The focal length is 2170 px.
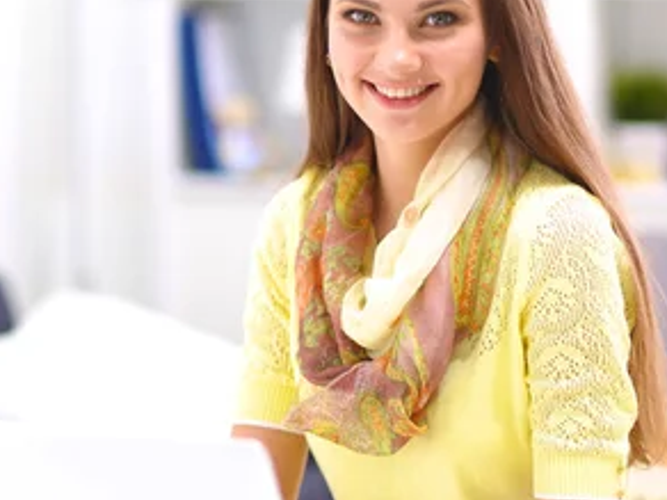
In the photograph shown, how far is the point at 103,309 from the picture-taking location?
4.13 metres

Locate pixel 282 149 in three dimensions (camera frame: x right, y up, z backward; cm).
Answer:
(-12, 23, -508)

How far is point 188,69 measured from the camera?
4901 millimetres

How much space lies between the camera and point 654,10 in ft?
16.1

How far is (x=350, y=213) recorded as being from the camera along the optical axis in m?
1.97

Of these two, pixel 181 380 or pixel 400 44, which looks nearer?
pixel 400 44

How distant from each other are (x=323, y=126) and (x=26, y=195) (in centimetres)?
304

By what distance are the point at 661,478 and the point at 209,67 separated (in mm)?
2873

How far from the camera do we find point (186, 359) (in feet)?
13.0

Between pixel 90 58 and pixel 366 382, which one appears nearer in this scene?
pixel 366 382

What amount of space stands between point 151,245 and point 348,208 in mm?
3047

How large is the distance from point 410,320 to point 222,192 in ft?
9.99

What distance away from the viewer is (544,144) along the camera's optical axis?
192 centimetres

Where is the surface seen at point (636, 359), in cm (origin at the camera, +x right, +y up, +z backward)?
(26, -9, -188)

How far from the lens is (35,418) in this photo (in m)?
3.75

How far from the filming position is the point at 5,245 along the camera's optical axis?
16.3ft

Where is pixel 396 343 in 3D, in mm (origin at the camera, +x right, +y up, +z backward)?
(54, -80, -1859)

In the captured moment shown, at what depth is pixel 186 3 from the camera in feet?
16.5

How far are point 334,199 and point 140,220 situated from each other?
309cm

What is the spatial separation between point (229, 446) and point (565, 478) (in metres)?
0.53

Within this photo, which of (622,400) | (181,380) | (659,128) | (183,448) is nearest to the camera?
(183,448)

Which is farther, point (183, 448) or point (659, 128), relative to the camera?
point (659, 128)

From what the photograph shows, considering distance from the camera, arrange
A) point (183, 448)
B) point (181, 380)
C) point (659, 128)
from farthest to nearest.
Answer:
point (659, 128), point (181, 380), point (183, 448)
